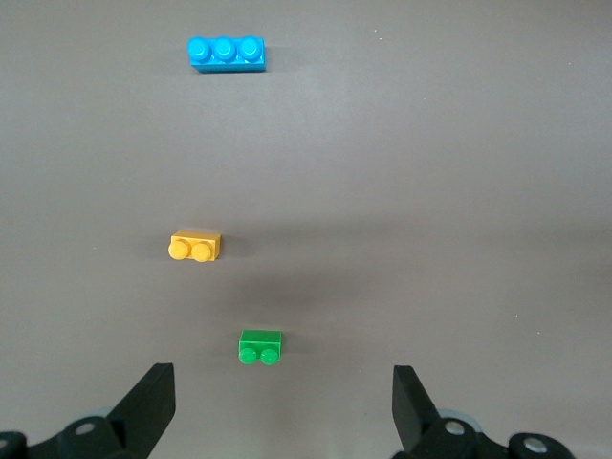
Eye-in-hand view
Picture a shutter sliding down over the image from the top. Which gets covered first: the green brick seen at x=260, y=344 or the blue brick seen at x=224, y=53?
the blue brick
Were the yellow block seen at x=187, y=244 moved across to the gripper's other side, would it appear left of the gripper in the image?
no
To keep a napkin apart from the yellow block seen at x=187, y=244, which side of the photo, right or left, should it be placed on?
right
